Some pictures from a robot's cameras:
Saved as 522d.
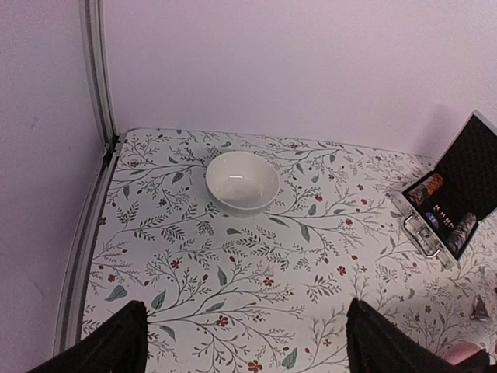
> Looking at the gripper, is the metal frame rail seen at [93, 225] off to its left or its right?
left
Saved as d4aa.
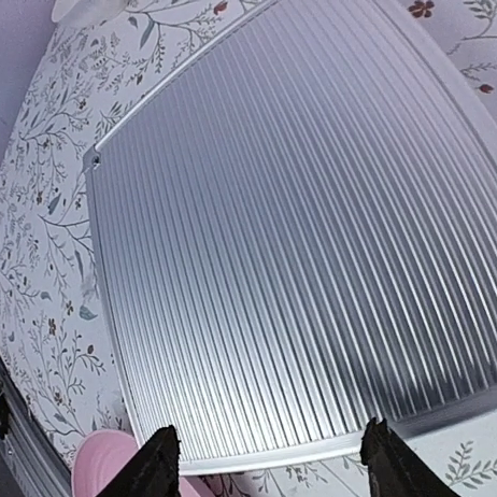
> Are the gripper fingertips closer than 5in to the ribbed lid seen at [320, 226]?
Yes.
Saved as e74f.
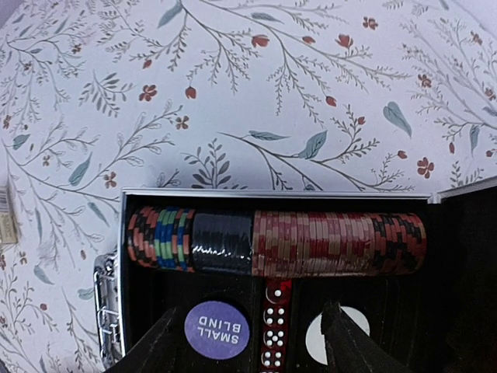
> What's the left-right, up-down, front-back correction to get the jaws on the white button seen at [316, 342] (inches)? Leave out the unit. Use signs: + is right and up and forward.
1.8, -3.1, 1.4
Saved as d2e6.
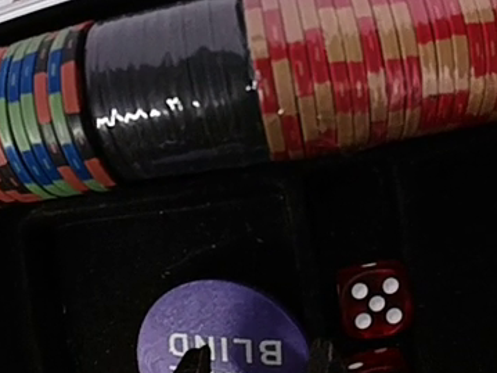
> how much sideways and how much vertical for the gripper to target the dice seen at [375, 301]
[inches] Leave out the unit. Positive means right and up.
1.0, 0.5
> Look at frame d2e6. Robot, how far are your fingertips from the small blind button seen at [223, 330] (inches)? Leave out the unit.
0.6
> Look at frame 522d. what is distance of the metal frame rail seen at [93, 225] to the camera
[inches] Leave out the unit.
15.1
